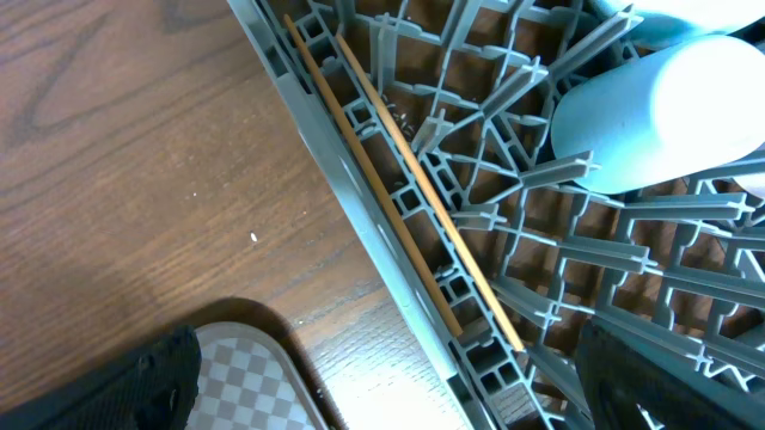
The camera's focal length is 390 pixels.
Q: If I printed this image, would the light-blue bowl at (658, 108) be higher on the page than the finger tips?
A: Yes.
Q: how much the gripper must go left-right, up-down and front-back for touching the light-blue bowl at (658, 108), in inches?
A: Right: 4.8 inches, then up: 1.7 inches, then forward: 4.1 inches.
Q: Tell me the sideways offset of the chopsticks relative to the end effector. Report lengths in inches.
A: Right: 1.0 inches.
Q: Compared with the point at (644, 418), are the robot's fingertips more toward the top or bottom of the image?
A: Top.
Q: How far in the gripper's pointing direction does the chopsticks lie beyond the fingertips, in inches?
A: 6.6 inches.
